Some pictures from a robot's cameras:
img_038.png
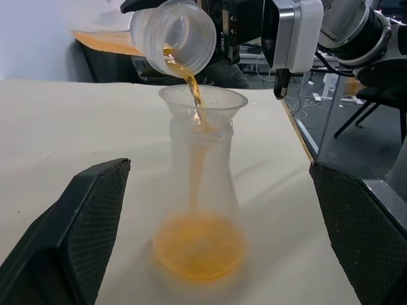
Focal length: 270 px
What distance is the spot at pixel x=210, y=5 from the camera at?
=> Around 0.196 metres.
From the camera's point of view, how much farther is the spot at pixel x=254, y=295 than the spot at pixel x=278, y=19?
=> It's 0.057 metres farther away.
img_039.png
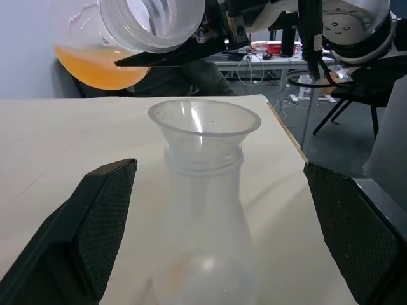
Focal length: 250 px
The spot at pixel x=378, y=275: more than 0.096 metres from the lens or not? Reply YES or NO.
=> NO.
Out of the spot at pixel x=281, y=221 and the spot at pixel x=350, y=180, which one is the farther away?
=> Probably the spot at pixel x=281, y=221.
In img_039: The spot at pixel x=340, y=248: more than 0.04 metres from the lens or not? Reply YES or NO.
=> YES.
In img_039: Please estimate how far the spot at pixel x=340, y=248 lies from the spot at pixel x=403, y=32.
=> Somewhere around 0.311 metres.
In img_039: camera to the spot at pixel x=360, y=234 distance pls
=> It's 0.067 metres away.
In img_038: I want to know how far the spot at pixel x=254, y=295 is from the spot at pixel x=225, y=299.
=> ~0.023 metres
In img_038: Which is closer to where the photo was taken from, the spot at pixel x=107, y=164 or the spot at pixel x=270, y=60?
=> Looks like the spot at pixel x=107, y=164.
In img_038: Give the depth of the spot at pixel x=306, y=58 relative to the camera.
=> It's roughly 0.160 metres from the lens.
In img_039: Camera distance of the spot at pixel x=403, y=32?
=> It's 0.271 metres away.
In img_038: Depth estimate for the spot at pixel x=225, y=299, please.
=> Estimated at 0.202 metres.
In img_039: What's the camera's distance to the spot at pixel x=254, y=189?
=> The camera is 0.311 metres from the spot at pixel x=254, y=189.
